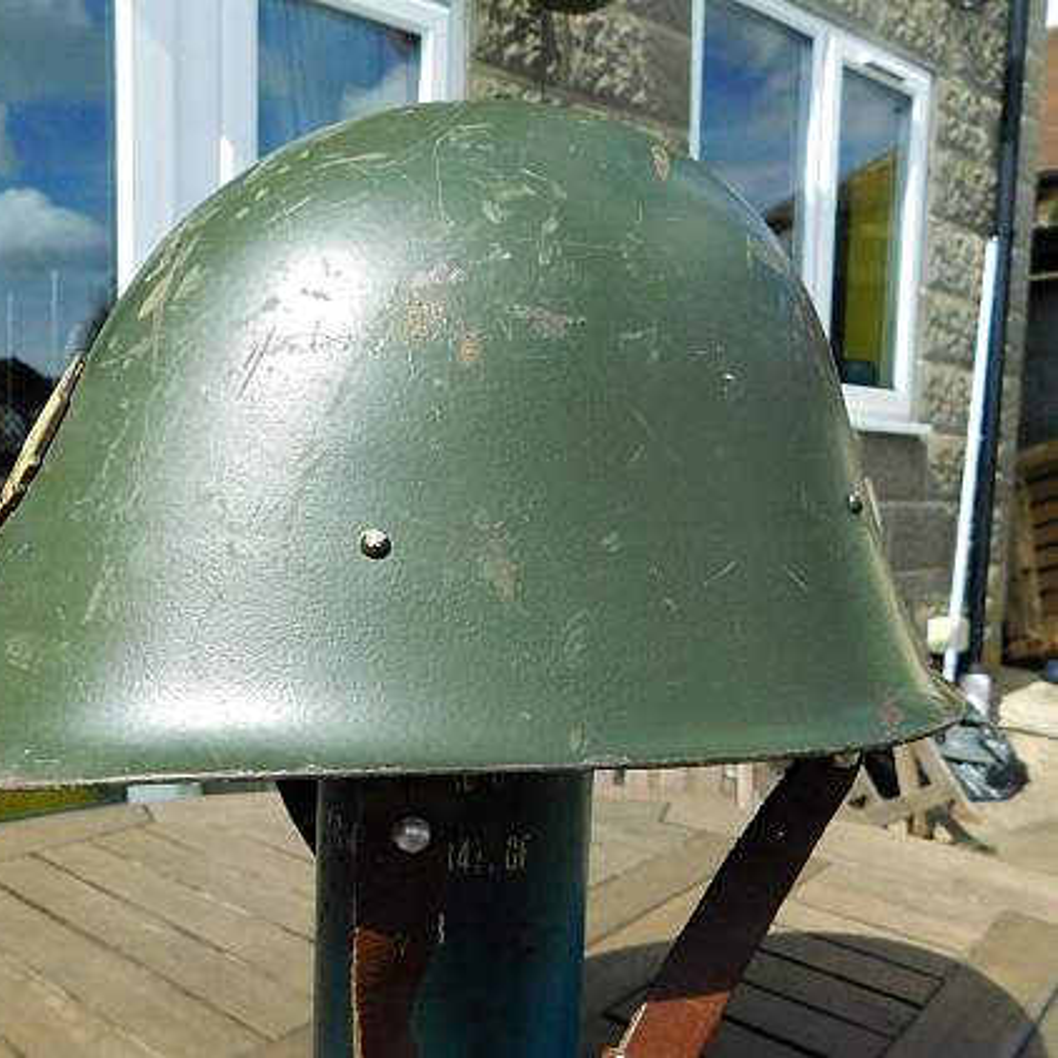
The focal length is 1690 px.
[request] Order the white downpipe and point <680, 332> by distance to the camera: which is closest? Format: JSON
[reply] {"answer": "point <680, 332>"}
[request] Order the glass window pane at <868, 226> and point <620, 332> by distance to the camera: which is closest? Format: JSON
[reply] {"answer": "point <620, 332>"}
[request] Order the window mullion at <823, 174> and point <389, 277> by distance to the camera: which is closest? Format: JSON
[reply] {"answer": "point <389, 277>"}
[request] Estimate how far the white downpipe at <974, 457> lies from the glass window pane at <868, 226> in the physical scene. Answer in cm. Format: JSON
[reply] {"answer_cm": 76}
[request] depth from camera for point <695, 623>
Answer in cm. Format: JSON
[reply] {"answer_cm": 164}
[request] What is the Euclidean distance between point <695, 623> and the window mullion at <823, 174>? Answer in cm. Format: JSON
[reply] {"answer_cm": 274}
[request] Compute the norm of the vector from point <389, 277> to point <620, 332>. Answer in cm. Format: JSON
[reply] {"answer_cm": 23}
